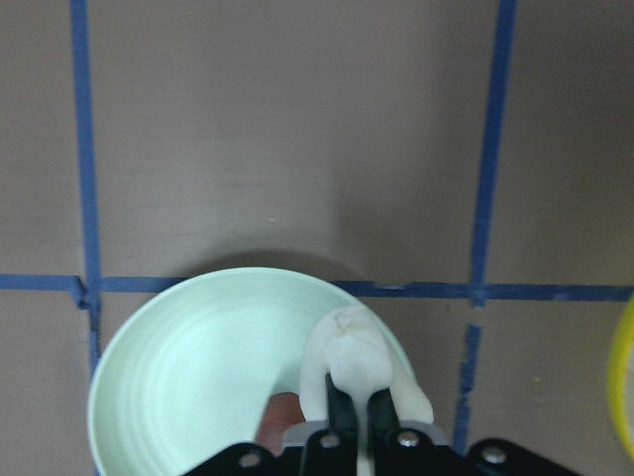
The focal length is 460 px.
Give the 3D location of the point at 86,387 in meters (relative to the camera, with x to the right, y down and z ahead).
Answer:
(-0.154, 0.097, 0.303)

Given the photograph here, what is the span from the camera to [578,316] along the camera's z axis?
285mm

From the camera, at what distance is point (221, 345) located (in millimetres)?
289

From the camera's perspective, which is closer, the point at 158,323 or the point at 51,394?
the point at 158,323

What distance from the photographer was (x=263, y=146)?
0.892 ft

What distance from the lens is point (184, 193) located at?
0.278 meters

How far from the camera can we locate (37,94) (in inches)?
10.63

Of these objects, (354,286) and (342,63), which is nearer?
(342,63)

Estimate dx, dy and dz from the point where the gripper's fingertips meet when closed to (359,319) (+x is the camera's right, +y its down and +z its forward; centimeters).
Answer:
(0.1, -2.9, 0.2)

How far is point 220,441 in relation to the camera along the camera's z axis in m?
0.301

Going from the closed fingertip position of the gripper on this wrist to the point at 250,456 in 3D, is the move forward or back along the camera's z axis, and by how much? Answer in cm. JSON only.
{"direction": "back", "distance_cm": 5.5}

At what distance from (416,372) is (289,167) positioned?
0.152 meters

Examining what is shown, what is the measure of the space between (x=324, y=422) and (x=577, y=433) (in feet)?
0.817

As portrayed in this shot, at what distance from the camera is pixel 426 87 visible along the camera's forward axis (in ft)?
0.864

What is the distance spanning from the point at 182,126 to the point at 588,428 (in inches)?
12.62

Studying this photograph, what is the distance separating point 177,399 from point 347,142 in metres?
0.194

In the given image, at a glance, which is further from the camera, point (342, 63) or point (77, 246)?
point (77, 246)

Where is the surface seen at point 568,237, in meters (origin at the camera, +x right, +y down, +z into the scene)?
(0.150, -0.001, 0.276)

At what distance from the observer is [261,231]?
0.281 metres

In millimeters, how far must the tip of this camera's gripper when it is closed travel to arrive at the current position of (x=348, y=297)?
104

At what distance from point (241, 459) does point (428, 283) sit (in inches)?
7.86

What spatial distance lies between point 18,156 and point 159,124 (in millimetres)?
90

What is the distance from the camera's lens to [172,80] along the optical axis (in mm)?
266

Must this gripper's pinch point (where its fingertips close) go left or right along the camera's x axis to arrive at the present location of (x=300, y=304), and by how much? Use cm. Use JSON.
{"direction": "left", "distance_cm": 2.4}

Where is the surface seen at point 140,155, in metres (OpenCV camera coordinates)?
(-0.107, -0.051, 0.275)
